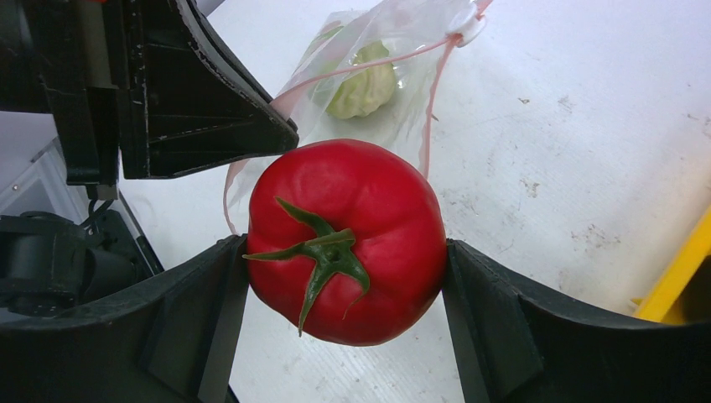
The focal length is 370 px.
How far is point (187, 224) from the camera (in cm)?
44.3
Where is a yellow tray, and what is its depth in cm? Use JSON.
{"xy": [662, 308], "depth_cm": 23.6}
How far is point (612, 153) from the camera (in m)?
0.335
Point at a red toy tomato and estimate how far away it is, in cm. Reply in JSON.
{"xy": [346, 241], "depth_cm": 11.9}
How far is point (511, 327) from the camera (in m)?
0.086
